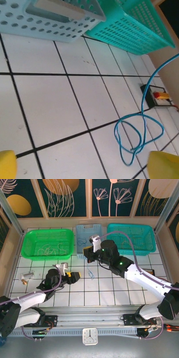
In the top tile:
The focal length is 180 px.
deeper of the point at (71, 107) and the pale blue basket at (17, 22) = point at (71, 107)
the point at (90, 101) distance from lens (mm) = 310
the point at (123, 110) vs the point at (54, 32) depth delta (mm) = 94
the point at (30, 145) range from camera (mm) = 193
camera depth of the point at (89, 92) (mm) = 318
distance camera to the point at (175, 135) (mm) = 527
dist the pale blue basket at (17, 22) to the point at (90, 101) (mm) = 168
